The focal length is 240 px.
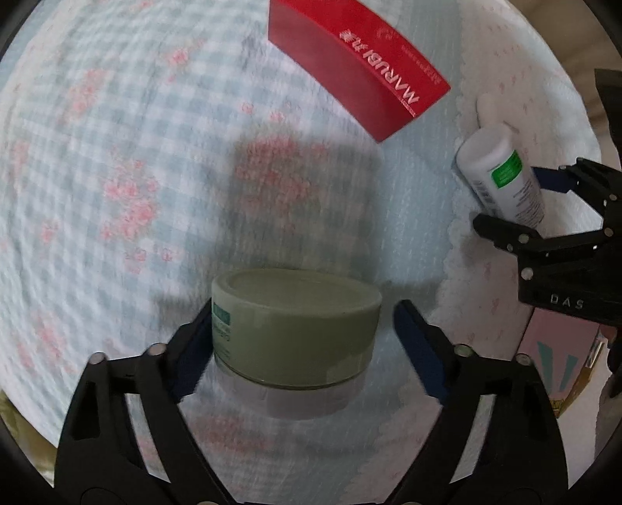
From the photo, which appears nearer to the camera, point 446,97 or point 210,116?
point 210,116

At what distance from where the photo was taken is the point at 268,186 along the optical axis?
0.109 meters

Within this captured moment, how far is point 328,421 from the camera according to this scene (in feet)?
0.406

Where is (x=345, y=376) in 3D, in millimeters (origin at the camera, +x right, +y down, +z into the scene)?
(12, 48, 73)

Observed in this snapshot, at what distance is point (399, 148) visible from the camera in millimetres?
119

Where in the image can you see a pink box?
(560,357)

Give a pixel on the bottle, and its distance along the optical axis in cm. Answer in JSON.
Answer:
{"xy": [502, 175], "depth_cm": 9.7}

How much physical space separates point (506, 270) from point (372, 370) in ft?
0.441

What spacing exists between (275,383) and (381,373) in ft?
0.292

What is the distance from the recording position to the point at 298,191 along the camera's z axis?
0.112 m

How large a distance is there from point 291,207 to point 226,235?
0.034m

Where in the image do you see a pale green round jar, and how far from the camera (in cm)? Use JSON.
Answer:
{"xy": [296, 330], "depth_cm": 6.7}

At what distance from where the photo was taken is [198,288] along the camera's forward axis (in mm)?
106

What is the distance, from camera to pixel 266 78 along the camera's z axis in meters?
0.104

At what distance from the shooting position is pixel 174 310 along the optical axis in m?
0.105

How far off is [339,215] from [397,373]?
0.107m

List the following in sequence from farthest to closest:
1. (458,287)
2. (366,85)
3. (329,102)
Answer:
1. (458,287)
2. (329,102)
3. (366,85)

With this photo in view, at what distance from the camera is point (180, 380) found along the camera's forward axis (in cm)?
6.3

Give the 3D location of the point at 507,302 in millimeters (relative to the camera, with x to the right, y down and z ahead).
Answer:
(168, 53, 148)
